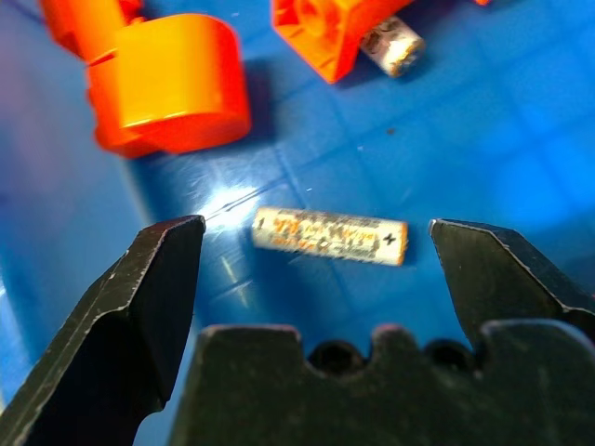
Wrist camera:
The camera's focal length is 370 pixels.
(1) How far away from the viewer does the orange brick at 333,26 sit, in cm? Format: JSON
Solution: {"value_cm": 10.2}
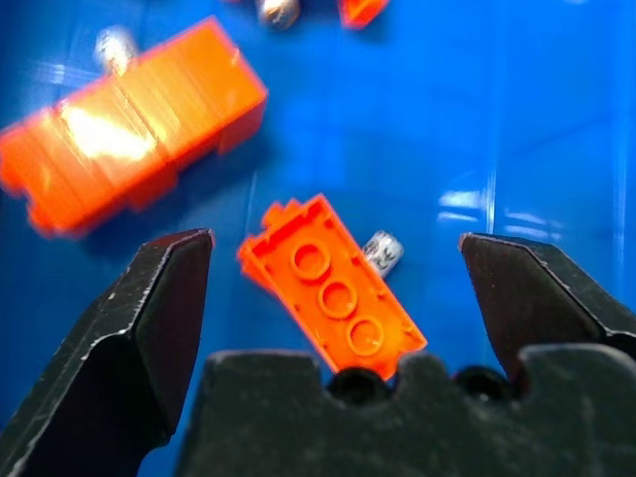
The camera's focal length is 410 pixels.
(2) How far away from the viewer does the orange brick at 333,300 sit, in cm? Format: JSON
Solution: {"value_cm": 12.5}
